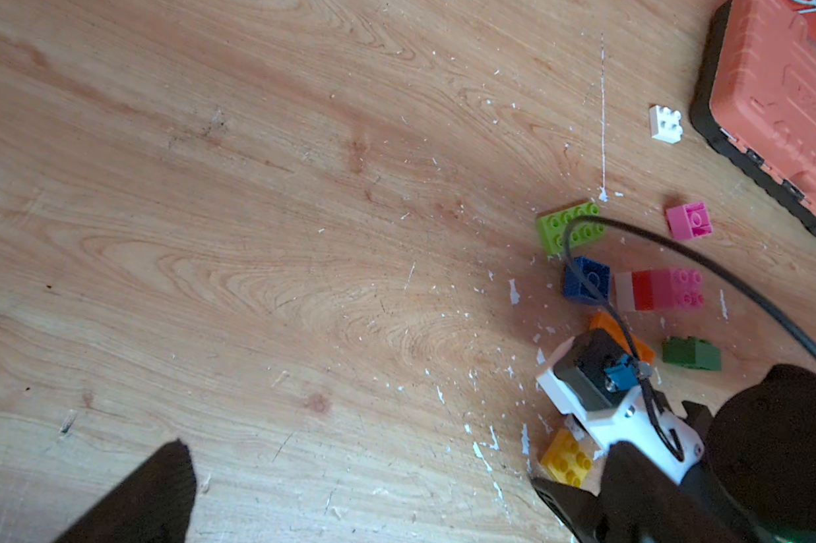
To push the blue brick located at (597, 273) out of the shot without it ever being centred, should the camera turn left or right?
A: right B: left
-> B
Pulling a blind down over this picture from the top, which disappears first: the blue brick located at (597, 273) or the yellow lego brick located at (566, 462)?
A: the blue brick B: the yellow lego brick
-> A
